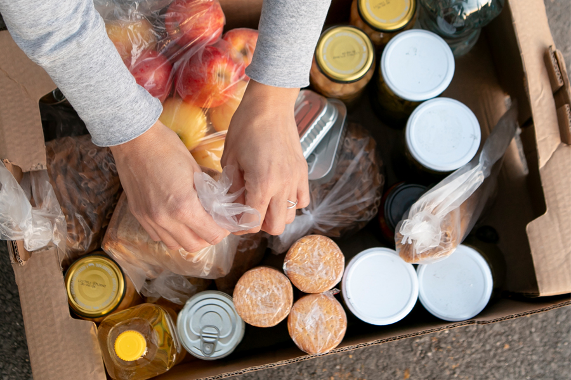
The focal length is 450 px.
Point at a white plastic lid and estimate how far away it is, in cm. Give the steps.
Position in the image: (456, 285)
Edge pixels: (422, 304), (489, 266)
Size in the image = √((489 − 422)² + (304 − 266)²) = 77 px
Actual size ≈ 8.5 cm
Depth = focal length × actual size / size in the image = 450 × 8.5 / 77 = 49.7 cm
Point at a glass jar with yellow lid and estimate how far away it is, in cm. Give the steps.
Position in the image: (342, 63)
Edge pixels: (335, 97), (351, 26)
Size in the image = √((351 − 335)² + (97 − 26)²) = 73 px
Actual size ≈ 8.4 cm
Depth = focal length × actual size / size in the image = 450 × 8.4 / 73 = 51.8 cm
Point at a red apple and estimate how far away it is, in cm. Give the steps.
Position in the image: (209, 76)
Edge pixels: (183, 99), (231, 56)
Size in the image = √((231 − 183)² + (99 − 56)²) = 64 px
Actual size ≈ 7.2 cm
Depth = focal length × actual size / size in the image = 450 × 7.2 / 64 = 50.6 cm
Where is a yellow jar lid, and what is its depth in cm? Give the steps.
Position in the image: (94, 285)
Edge pixels: (89, 317), (99, 254)
Size in the image = √((99 − 89)² + (317 − 254)²) = 64 px
Actual size ≈ 6.9 cm
Depth = focal length × actual size / size in the image = 450 × 6.9 / 64 = 48.5 cm
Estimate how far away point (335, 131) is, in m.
0.55
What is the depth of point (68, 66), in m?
0.35
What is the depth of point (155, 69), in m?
0.51
